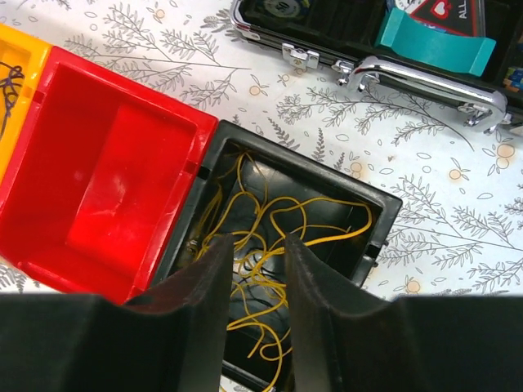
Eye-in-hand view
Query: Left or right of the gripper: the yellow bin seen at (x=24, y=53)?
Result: left
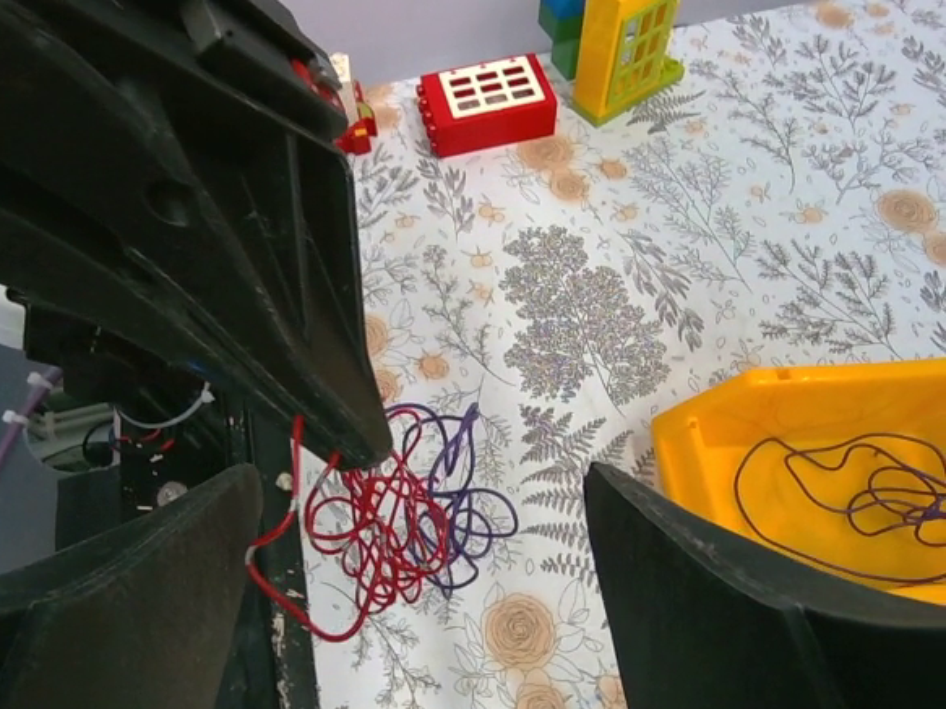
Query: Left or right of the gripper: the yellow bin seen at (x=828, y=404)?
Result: right
